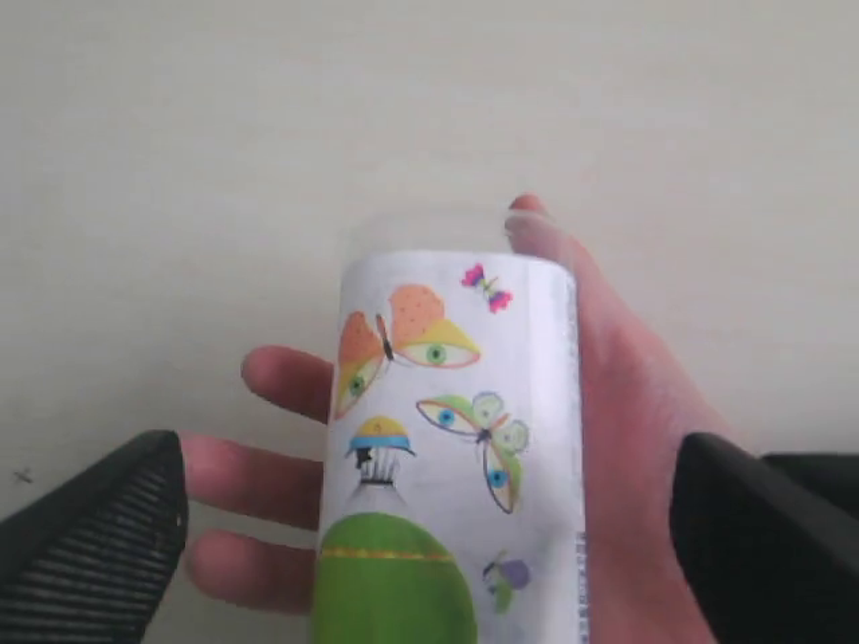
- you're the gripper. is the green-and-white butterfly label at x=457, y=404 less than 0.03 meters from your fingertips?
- Yes.
